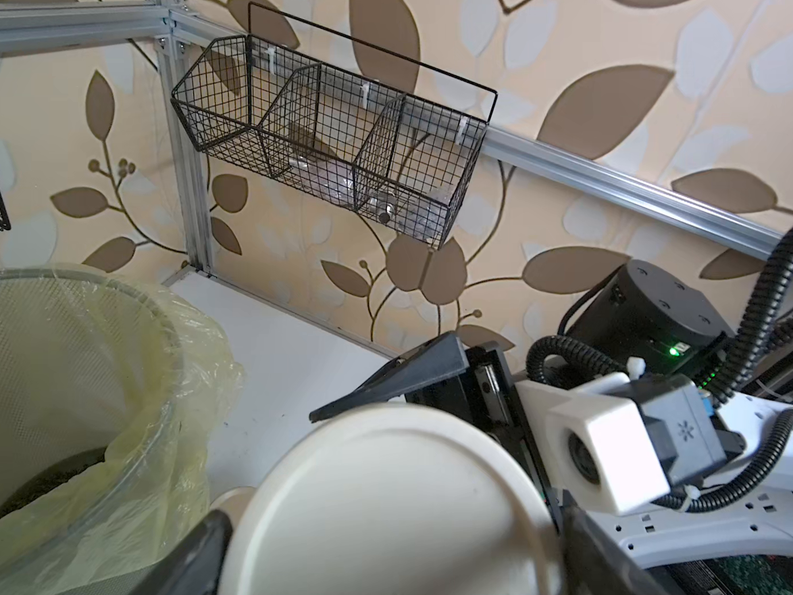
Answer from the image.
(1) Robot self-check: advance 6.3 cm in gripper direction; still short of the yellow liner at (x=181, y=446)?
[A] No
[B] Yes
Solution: B
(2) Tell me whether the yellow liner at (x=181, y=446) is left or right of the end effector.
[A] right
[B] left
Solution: B
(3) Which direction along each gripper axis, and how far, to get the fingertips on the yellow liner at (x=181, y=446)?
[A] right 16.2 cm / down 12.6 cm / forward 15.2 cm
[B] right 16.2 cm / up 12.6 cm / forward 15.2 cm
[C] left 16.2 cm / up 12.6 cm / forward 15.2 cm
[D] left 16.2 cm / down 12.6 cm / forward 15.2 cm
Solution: D
